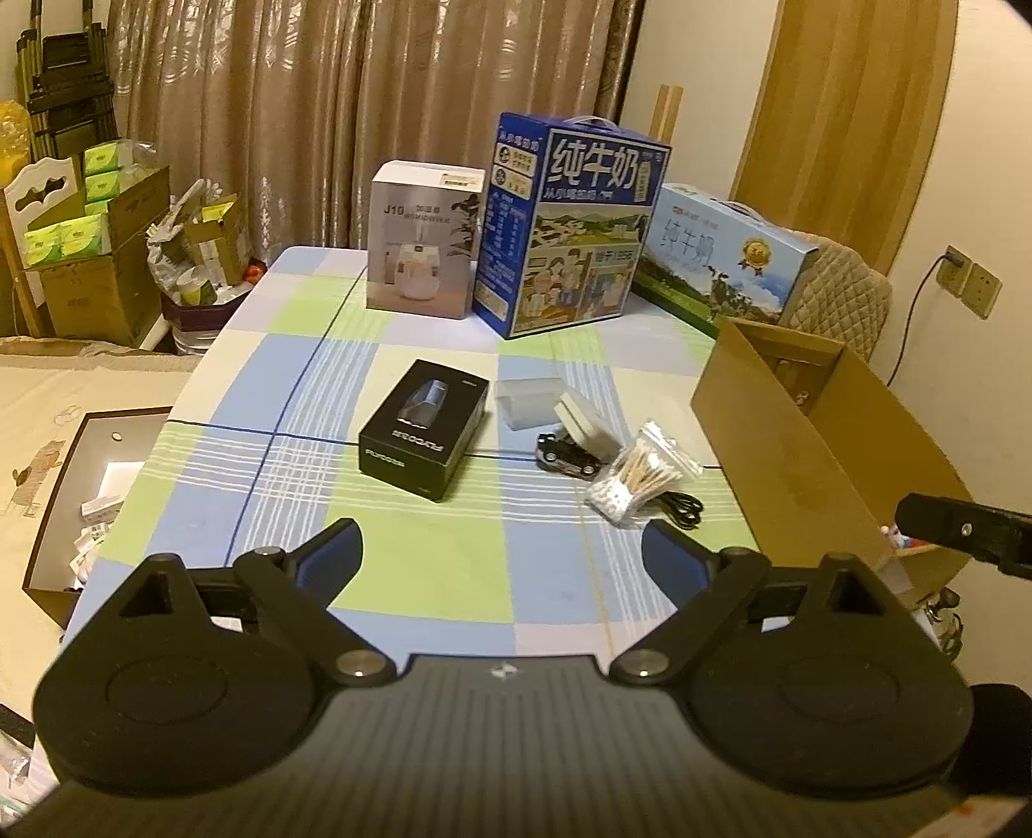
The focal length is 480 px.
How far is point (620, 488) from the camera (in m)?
0.408
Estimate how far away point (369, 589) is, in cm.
31.8
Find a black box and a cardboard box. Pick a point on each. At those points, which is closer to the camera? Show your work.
Black box: at (417, 434), depth ≈ 39.2 cm
Cardboard box: at (818, 452), depth ≈ 32.8 cm
Depths: 32.8 < 39.2
Answer: cardboard box
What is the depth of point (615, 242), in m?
0.606
